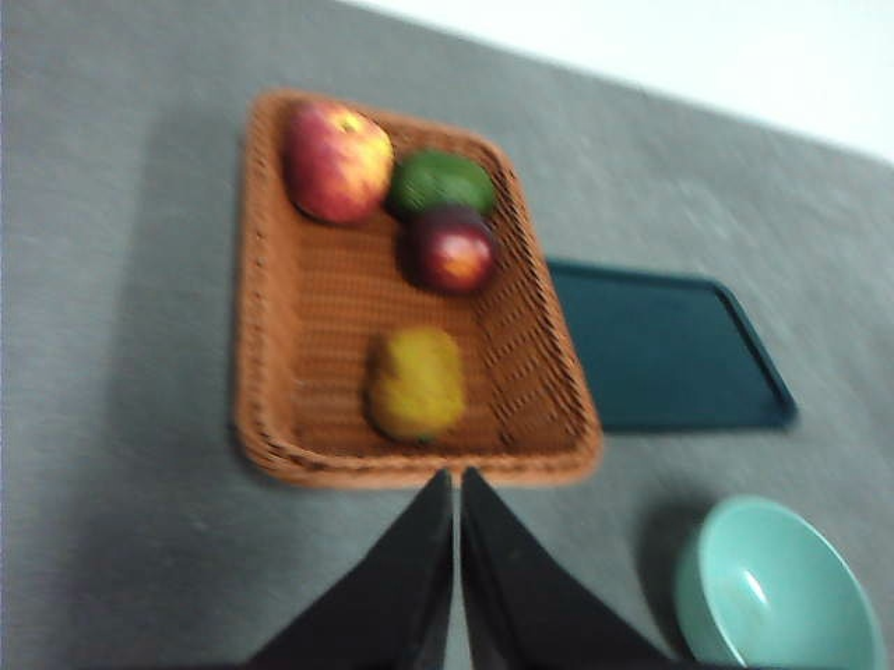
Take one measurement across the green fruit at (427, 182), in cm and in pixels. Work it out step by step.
Physical span ≈ 7.1 cm
Endpoints: (391, 183), (490, 181)
Apparent span = sqrt((490 - 391)^2 + (183 - 181)^2) = 99 px
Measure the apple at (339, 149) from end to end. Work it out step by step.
Physical span ≈ 7.5 cm
Endpoints: (325, 220), (348, 108)
Apparent span = sqrt((348 - 325)^2 + (220 - 108)^2) = 114 px
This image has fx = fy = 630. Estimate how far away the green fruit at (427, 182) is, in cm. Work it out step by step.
Distance from the camera = focal length * physical span / apparent span = 630 * 7.1 / 99 = 45.2 cm
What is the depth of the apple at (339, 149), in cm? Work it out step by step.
Distance from the camera = focal length * physical span / apparent span = 630 * 7.5 / 114 = 41.4 cm
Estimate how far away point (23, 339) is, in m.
0.33
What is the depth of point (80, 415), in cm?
31.7
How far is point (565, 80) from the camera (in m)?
0.76
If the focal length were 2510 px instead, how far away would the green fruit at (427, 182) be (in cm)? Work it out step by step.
Distance from the camera = focal length * physical span / apparent span = 2510 * 7.1 / 99 = 180.0 cm
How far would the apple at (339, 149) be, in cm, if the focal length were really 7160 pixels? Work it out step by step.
Distance from the camera = focal length * physical span / apparent span = 7160 * 7.5 / 114 = 471.1 cm
